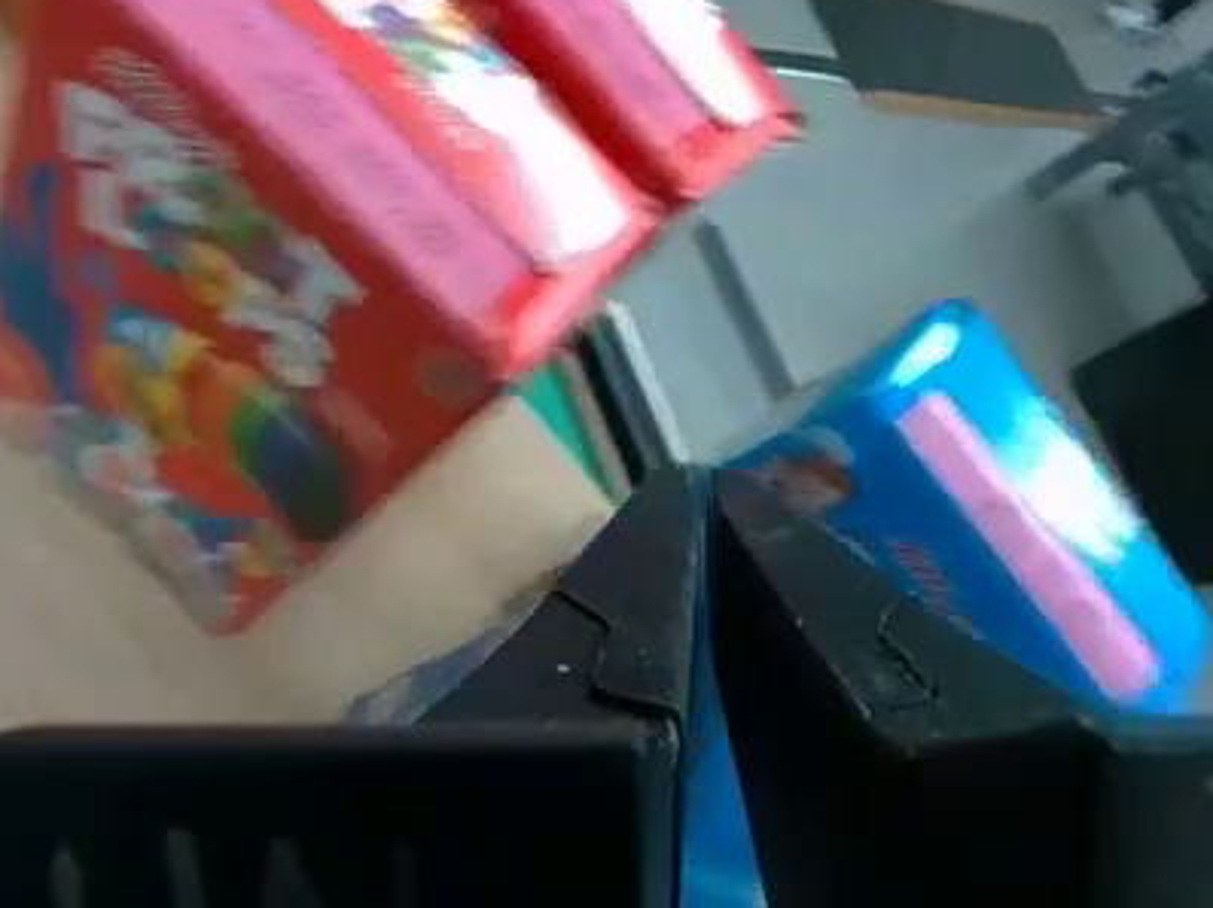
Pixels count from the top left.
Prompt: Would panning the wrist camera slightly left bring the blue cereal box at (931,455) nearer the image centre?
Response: No.

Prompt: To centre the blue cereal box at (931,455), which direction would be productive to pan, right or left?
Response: Right.

